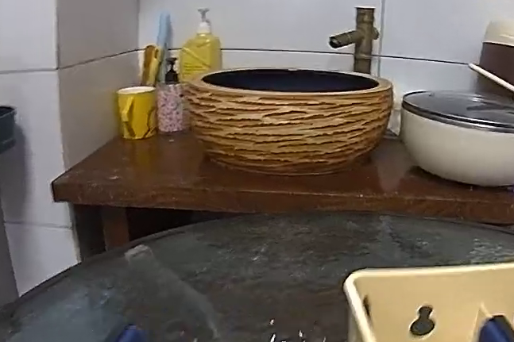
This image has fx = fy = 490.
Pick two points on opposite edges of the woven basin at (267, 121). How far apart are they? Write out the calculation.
True size ≈ 34.0 cm
Opposite edges: (189, 118), (386, 125)
Apparent size = √((386 - 189)² + (125 - 118)²) = 197 px
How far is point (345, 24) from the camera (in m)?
1.097
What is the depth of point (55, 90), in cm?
75.1
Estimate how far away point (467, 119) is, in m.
0.740
